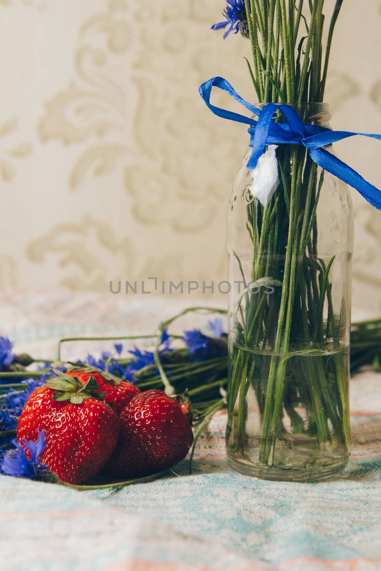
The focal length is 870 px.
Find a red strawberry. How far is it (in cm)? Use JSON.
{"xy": [71, 427], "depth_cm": 36.3}
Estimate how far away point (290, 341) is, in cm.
38.7
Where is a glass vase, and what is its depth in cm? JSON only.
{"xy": [289, 314], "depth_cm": 38.1}
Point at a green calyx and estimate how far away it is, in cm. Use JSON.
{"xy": [74, 388], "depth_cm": 37.9}
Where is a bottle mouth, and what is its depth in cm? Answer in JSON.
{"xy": [306, 112], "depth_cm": 38.7}
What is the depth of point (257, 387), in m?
0.394
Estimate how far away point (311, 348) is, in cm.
38.9
